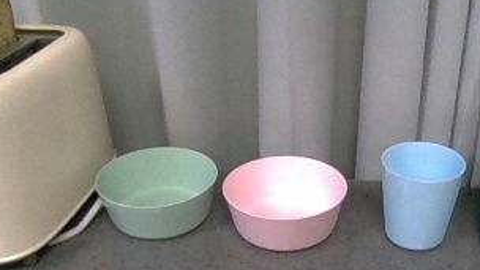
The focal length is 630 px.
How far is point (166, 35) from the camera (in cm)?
62.1
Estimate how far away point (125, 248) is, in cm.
57.5
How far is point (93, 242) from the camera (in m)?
0.582
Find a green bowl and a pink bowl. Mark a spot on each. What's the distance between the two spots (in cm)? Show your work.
Green bowl: pixel (153, 191), depth ≈ 64.9 cm
Pink bowl: pixel (283, 199), depth ≈ 63.3 cm
Difference in the image plane ≈ 13.4 cm
Depth difference = 64.9 − 63.3 = 1.6 cm
Straight-line distance = √(difference in the image plane² + depth difference²) = √(13.4² + 1.6²) = 13.5 cm
